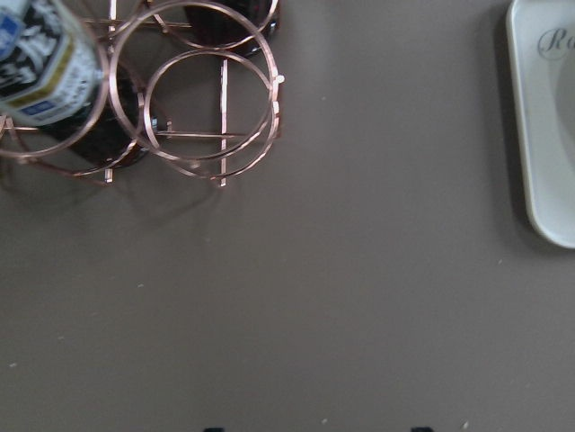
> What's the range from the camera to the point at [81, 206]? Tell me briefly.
The point at [81, 206] sits about 31.7 cm away.
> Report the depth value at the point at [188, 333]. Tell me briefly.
31.5 cm.
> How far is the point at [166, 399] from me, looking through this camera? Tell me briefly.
Maybe 30.9 cm.
